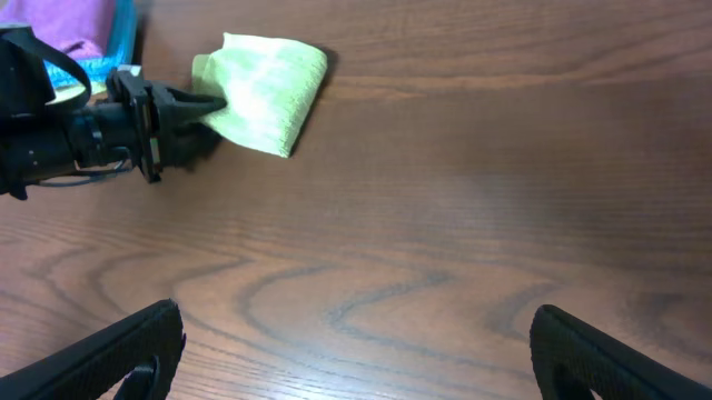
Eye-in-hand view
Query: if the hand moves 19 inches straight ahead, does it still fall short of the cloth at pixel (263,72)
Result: no
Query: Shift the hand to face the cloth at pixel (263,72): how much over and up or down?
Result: Translate 3.9 inches to the left and 1.3 inches up.
